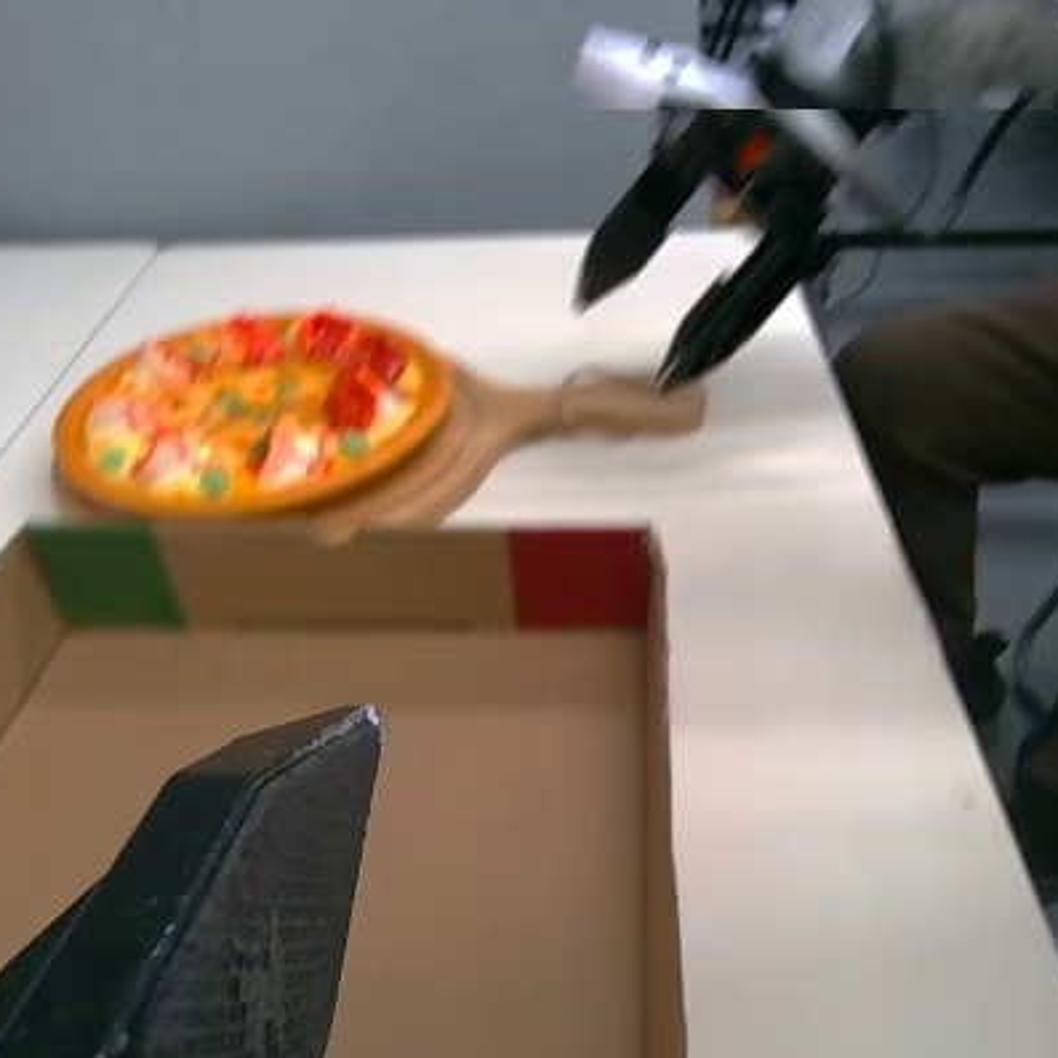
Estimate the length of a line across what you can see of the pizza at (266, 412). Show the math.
Physical span ≈ 16.1 cm
Opposite edges: (60, 426), (448, 401)
Apparent span = √((448 - 60)² + (426 - 401)²) = 389 px
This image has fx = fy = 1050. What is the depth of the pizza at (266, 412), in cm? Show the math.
Distance from the camera = focal length · physical span / apparent span = 1050 · 16.1 / 389 = 43.5 cm
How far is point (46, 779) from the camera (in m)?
0.32
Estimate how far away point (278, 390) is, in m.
0.47
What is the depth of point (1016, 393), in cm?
101.8
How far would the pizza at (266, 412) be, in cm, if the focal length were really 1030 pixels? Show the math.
Distance from the camera = focal length · physical span / apparent span = 1030 · 16.1 / 389 = 42.6 cm
